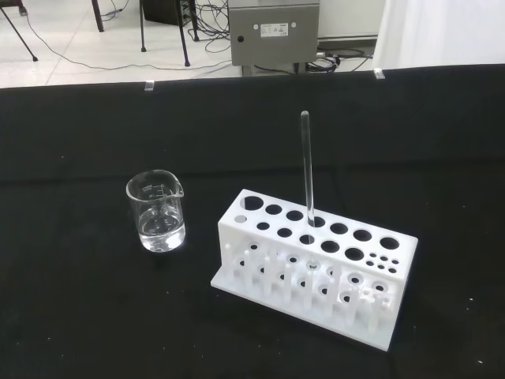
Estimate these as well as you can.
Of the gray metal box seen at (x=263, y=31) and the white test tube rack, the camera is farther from the gray metal box.
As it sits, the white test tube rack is 8.9 centimeters tall.
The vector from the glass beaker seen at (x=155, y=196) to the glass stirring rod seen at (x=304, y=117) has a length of 29.4 centimeters.
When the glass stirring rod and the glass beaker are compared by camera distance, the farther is the glass beaker.
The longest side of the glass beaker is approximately 11.3 centimeters.
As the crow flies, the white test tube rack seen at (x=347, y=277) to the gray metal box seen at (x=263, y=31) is 206.2 centimeters.
